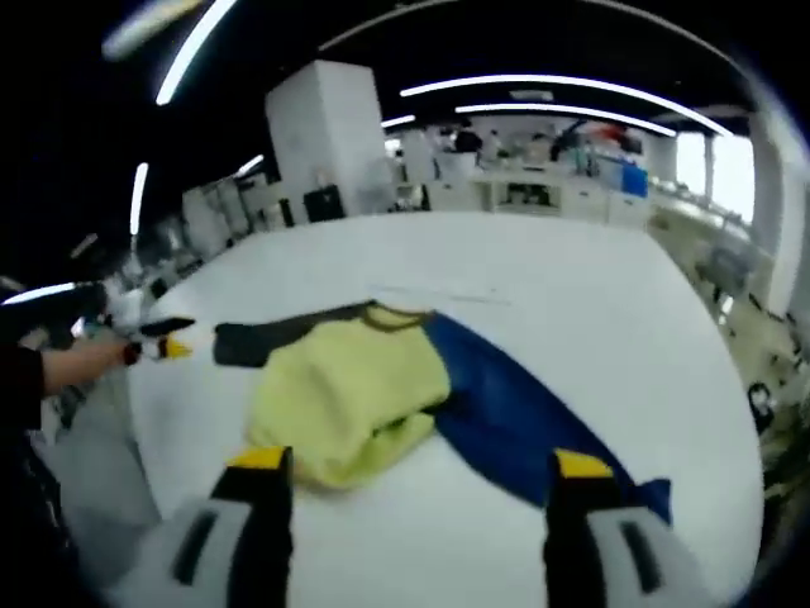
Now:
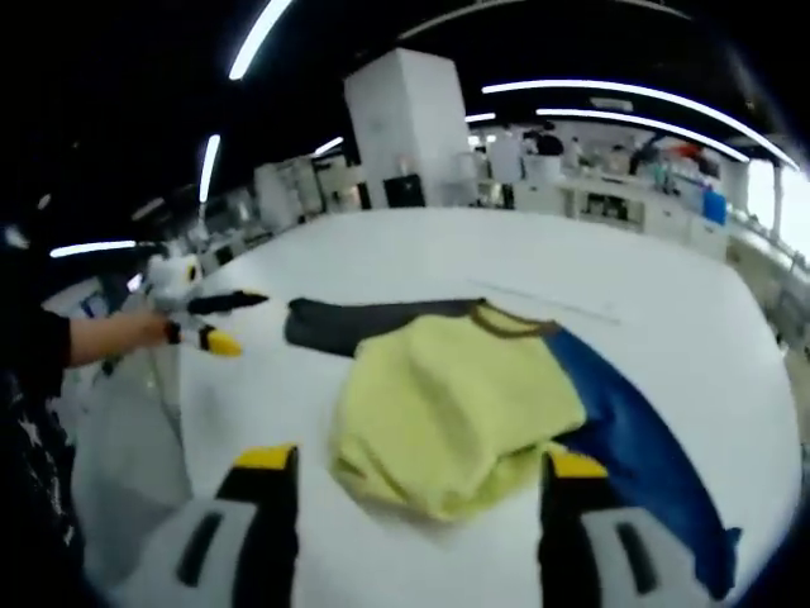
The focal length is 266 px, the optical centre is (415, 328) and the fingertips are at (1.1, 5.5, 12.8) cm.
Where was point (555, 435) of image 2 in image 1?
[423, 407]
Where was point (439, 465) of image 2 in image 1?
[323, 441]
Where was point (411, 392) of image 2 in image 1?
[307, 387]
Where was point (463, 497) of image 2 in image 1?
[342, 463]
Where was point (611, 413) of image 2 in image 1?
[482, 384]
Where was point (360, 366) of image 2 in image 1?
[267, 373]
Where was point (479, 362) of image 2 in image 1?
[364, 356]
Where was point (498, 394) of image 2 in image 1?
[377, 380]
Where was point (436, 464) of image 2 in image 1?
[320, 441]
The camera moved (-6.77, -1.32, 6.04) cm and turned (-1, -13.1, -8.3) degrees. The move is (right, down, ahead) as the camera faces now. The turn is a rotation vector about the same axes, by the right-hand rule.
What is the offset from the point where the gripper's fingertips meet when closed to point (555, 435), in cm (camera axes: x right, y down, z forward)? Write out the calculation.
Match in image 1: (423, 407)
Lens distortion: too large to triangulate
Depth by eye ≈ 20.9 cm
Right of the camera ≈ 13.1 cm
Down from the camera ≈ 10.0 cm
Offset = (right, down, depth) - fingertips = (13.1, 10.0, 20.9) - (1.1, 5.5, 12.8) = (12.0, 4.5, 8.1) cm
If I closed now, would that point be between the fingertips? no
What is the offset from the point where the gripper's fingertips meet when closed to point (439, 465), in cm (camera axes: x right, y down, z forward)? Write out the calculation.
Match in image 1: (323, 441)
Lens distortion: too large to triangulate
Depth by eye ≈ 18.8 cm
Right of the camera ≈ 1.9 cm
Down from the camera ≈ 10.7 cm
Offset = (right, down, depth) - fingertips = (1.9, 10.7, 18.8) - (1.1, 5.5, 12.8) = (0.8, 5.2, 6.0) cm
If I closed now, would that point be between the fingertips? no
